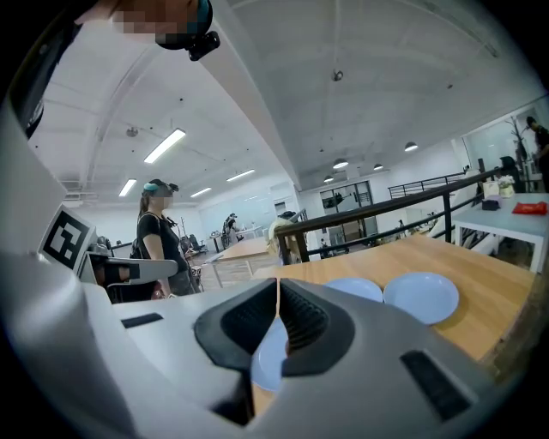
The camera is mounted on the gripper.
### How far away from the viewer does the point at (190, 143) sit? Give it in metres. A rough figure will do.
2.94 m

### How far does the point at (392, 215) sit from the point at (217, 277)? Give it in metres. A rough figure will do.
7.76 m

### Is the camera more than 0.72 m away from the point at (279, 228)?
yep

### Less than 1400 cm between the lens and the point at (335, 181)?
yep

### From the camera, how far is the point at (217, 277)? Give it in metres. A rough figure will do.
1.50 m

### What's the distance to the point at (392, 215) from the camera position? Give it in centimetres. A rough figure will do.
540 cm

